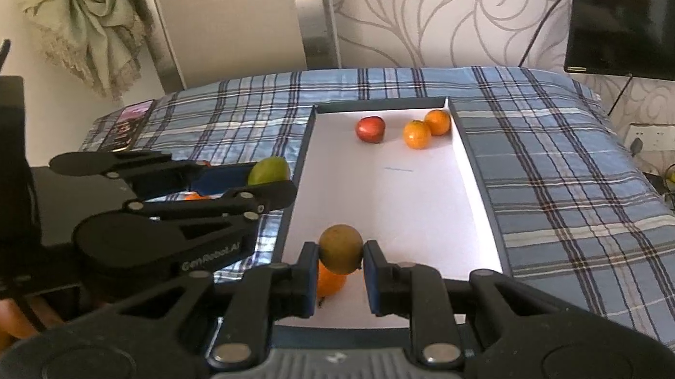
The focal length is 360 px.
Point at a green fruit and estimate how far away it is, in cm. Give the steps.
Position in the image: (272, 170)
Endpoints: (250, 173), (288, 166)
Size in the image = sqrt((288 - 250)**2 + (173 - 166)**2) = 39 px
True size ~ 2.6 cm
Distance = focal length * true size / size in the image = 360 * 2.6 / 39 = 24.0 cm
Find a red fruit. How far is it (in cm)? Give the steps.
Position in the image: (370, 128)
Endpoints: (355, 129), (384, 129)
Size in the image = 384 - 355 = 29 px
True size ~ 3.5 cm
Distance = focal length * true size / size in the image = 360 * 3.5 / 29 = 43.4 cm
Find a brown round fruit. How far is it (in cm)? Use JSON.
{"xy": [341, 246], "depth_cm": 13.3}
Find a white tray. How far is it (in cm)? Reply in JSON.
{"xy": [419, 202], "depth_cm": 34.6}
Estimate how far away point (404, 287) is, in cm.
9.3
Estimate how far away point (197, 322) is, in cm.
6.9
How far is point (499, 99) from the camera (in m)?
0.482
